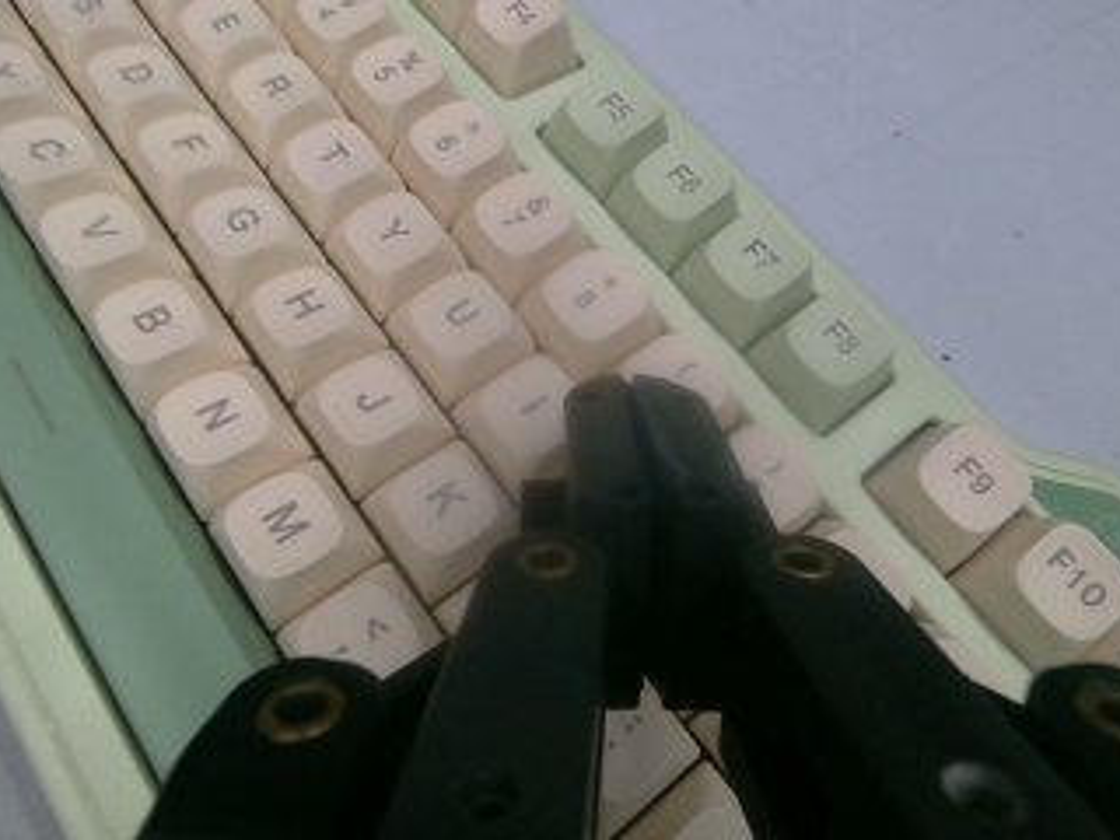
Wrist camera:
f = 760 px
Question: Which edge of the photo, left or right, is the keyboard at (x=253, y=243) farther from?
Answer: right

Question: Where, left or right, would the green spacebar be in a left-right mirrored copy of the picture?
Answer: right

Question: Which way should a virtual pan shift the view, left or right, so that the green spacebar drifts toward the centre?
Answer: left

